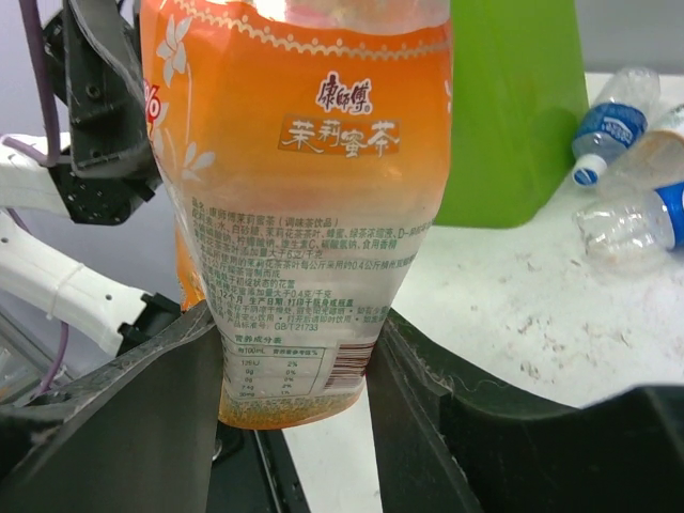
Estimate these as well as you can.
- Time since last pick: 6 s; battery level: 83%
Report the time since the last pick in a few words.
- 6 seconds
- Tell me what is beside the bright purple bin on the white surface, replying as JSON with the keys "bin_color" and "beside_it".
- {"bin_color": "green, not purple", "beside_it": "clear plastic bottles, some with blue labels"}
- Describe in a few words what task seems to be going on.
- Picking up and sorting empty bottles
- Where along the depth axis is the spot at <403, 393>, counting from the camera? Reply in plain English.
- 9.3 cm or so.
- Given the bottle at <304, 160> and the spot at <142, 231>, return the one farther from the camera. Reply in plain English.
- Farther: the spot at <142, 231>
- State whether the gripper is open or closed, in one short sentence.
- The gripper is closed around an item.
